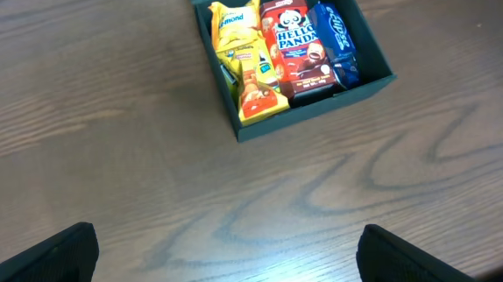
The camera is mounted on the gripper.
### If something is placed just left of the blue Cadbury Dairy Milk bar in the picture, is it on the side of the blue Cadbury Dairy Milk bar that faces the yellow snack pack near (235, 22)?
Yes.

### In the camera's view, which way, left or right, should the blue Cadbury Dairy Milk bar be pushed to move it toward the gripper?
Left.

